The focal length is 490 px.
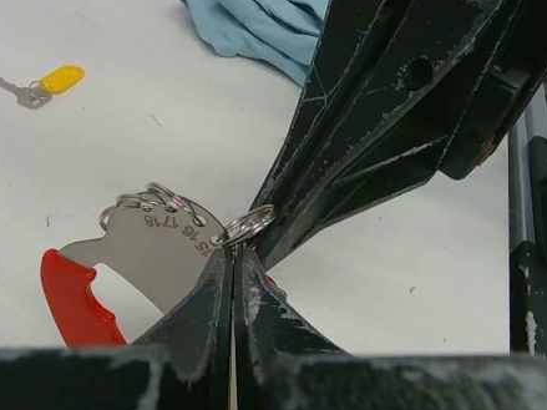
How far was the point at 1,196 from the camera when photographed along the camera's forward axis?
1.004 feet

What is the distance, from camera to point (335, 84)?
0.145 metres

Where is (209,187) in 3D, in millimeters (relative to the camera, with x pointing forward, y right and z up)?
(363, -48, 13)

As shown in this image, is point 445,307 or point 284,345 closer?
point 284,345

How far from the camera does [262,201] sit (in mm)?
160

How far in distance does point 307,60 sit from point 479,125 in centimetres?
34.7

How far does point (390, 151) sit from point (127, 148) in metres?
0.256

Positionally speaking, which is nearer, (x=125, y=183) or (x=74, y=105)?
(x=125, y=183)

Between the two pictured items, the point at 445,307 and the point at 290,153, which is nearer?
the point at 290,153

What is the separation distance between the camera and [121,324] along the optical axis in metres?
0.269

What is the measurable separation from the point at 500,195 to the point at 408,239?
5.35 inches

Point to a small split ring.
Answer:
(247, 224)

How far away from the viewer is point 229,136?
1.354 feet

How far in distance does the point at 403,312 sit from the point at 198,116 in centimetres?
23.0

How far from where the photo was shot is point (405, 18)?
129mm

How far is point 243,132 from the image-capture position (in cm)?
42.0

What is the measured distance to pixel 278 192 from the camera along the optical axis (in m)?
0.157

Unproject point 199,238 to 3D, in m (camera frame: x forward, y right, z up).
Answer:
(0.154, -0.024, -0.011)
